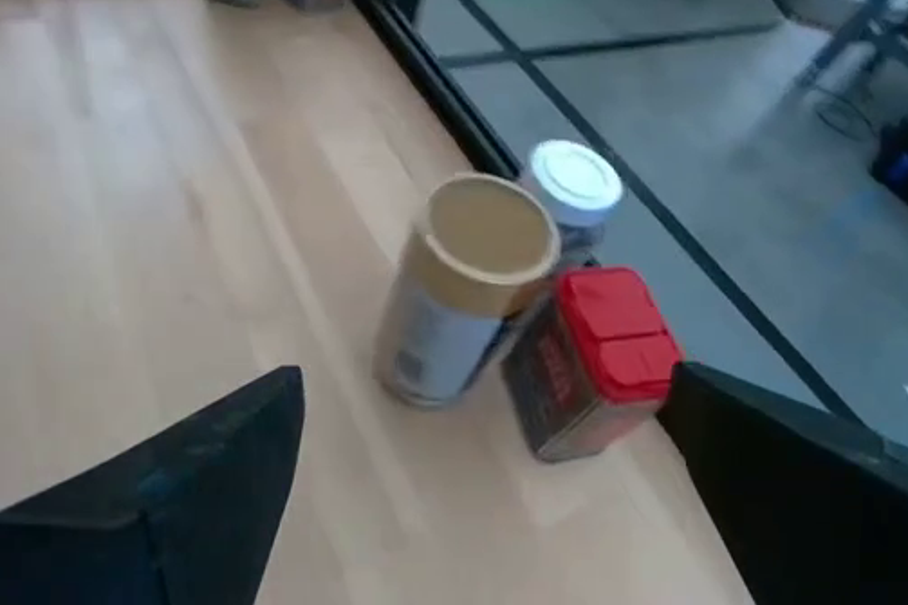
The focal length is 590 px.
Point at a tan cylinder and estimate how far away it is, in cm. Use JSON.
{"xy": [481, 253], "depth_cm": 23.6}
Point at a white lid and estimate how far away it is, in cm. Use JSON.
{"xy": [576, 176], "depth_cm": 27.4}
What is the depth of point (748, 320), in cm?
166.1
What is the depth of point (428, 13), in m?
2.186
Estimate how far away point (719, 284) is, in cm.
172.1
